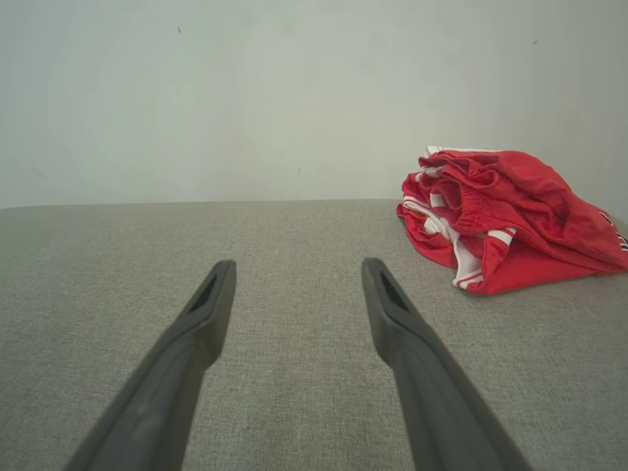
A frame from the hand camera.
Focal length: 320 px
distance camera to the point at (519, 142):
20.3 in
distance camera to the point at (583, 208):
9.5 in
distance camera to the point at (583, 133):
19.6 in
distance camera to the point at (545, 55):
18.0 in
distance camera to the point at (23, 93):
21.5 in
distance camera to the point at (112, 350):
8.5 in
